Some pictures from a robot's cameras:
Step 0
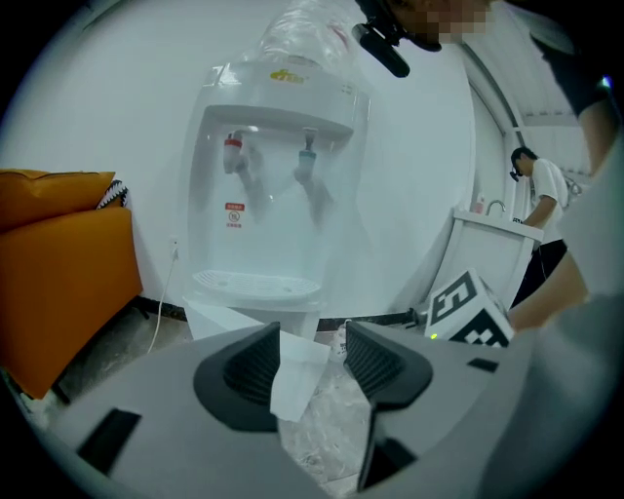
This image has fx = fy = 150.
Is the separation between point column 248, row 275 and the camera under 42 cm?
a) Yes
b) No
a
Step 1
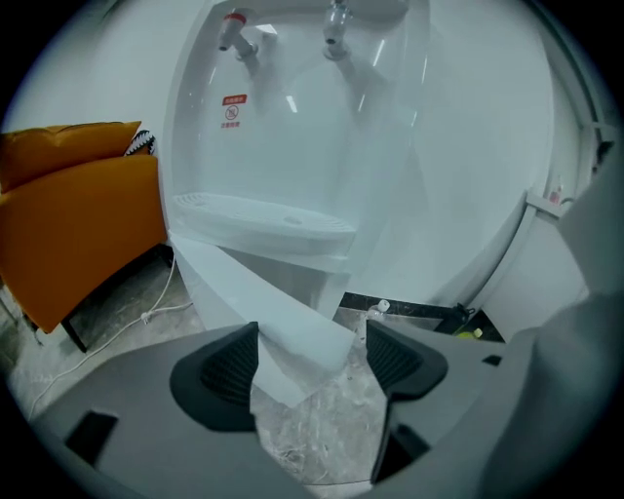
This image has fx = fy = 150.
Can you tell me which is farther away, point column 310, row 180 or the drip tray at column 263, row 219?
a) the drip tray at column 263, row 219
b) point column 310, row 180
b
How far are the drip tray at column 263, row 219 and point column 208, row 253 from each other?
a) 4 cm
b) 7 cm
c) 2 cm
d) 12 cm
b
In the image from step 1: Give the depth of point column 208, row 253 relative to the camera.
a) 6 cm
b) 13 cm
b
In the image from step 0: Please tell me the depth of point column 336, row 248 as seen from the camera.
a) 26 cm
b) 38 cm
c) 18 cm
a
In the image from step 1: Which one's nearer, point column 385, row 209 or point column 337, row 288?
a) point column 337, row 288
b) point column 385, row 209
b
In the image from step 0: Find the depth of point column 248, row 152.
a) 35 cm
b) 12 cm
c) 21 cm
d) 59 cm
c
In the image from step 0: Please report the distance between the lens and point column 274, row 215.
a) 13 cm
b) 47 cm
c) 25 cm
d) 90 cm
c
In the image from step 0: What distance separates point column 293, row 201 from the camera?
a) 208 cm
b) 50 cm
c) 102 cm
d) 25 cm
d
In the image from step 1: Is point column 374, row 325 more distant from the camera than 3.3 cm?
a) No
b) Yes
b
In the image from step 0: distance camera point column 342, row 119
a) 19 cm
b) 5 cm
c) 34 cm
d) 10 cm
a
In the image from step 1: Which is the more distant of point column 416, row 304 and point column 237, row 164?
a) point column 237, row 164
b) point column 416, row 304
b
